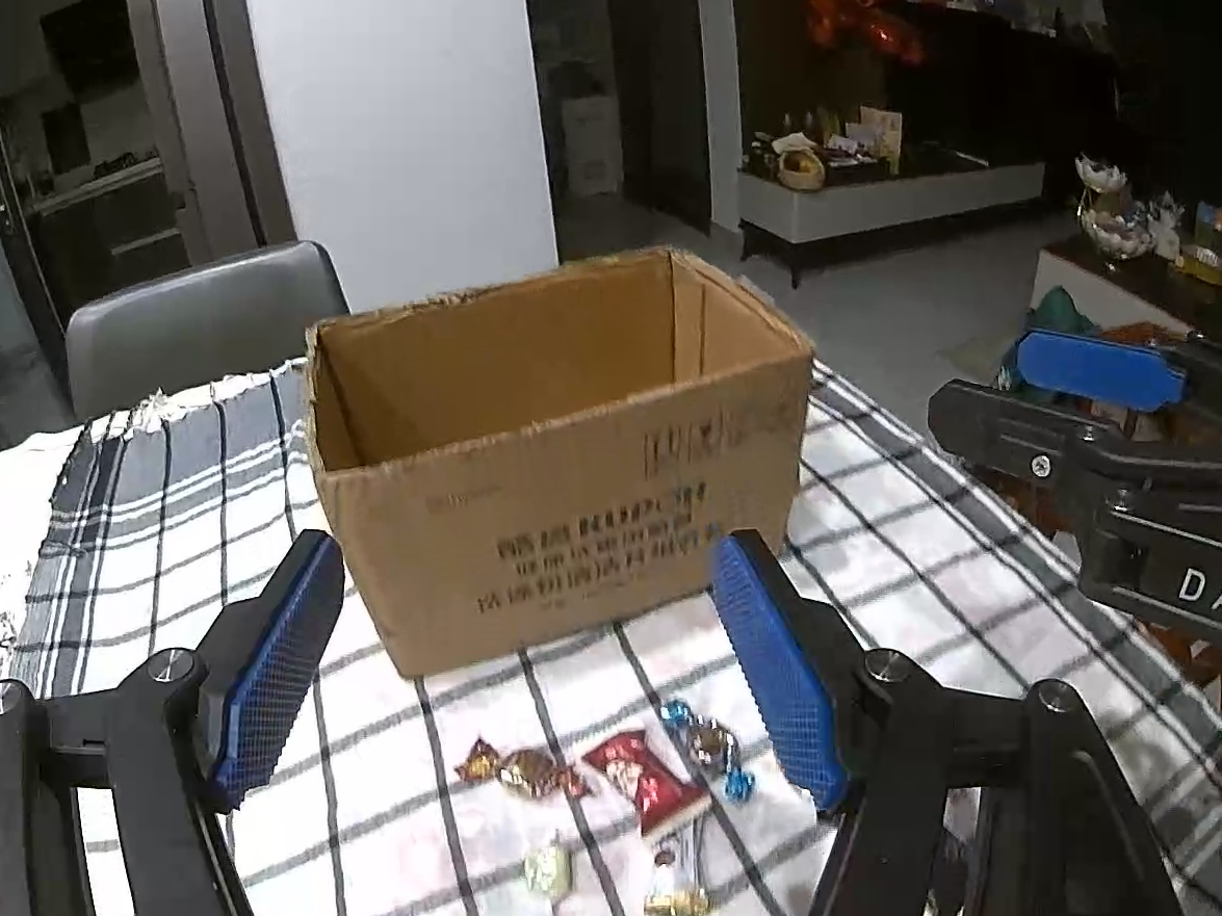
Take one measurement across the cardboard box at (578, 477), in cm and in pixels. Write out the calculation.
Physical span ≈ 20.1 cm
Edges: (532, 277), (611, 619)
Span in the image = √((611 - 532)² + (619 - 277)²) = 351 px
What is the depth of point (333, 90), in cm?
121.1
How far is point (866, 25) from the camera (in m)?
2.033
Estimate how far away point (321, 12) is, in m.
1.123
